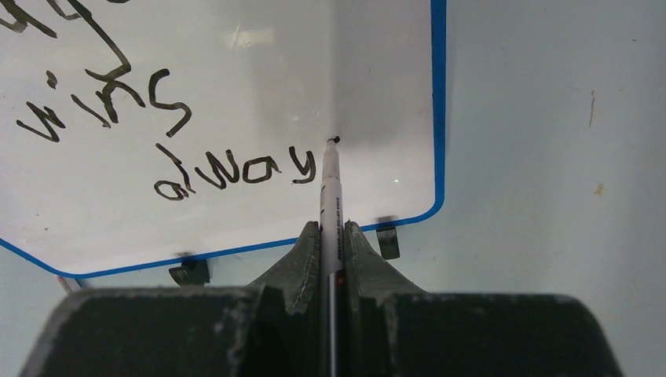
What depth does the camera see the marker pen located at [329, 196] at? 14.9 centimetres
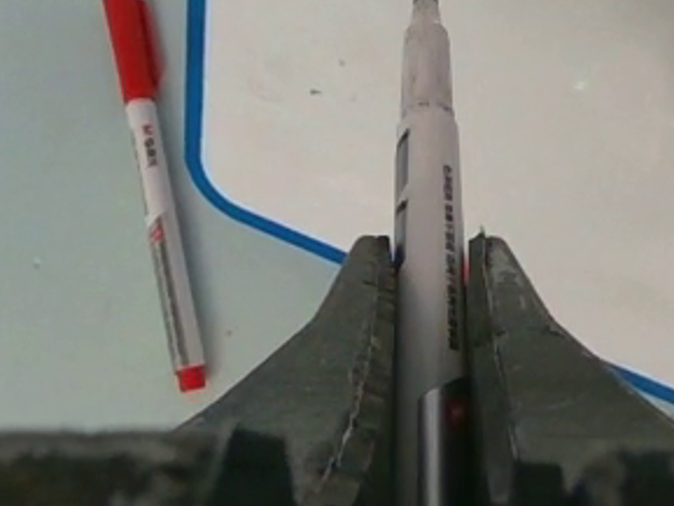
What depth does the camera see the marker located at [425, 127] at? 15.2 centimetres
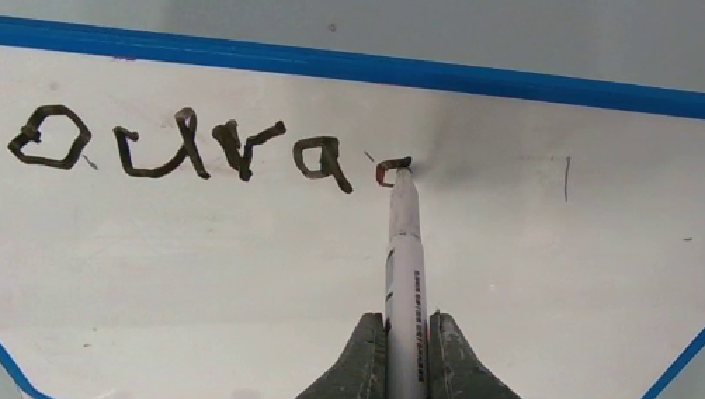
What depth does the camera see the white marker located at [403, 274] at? 14.2 centimetres
